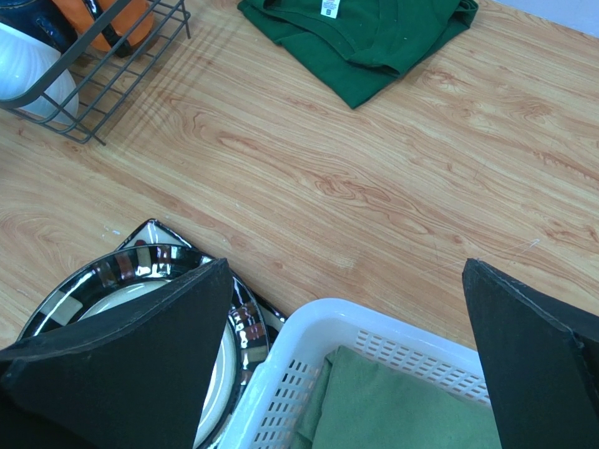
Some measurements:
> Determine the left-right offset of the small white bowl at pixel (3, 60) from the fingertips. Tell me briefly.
31.3 cm left, roughly.
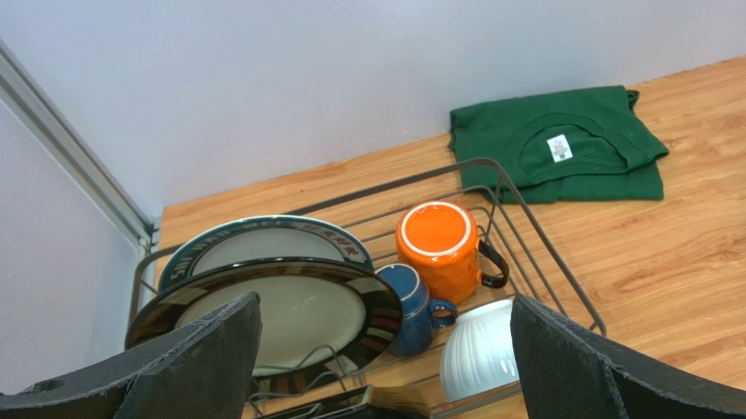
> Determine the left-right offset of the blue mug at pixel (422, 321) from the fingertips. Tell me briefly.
3.3 cm right, roughly.
